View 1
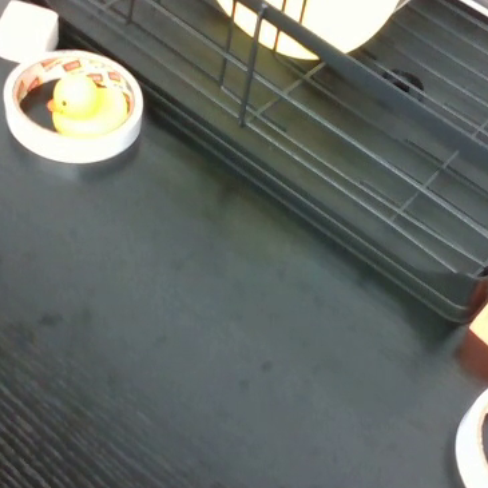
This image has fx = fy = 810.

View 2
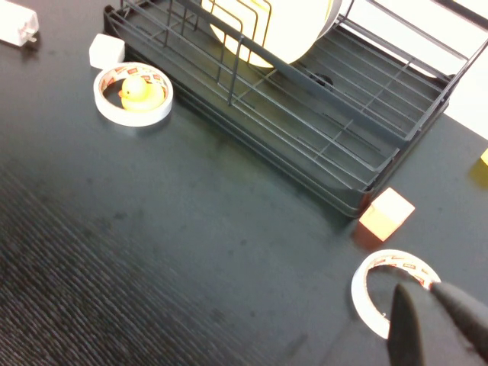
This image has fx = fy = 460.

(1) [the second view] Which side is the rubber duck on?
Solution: left
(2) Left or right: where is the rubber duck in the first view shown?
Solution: left
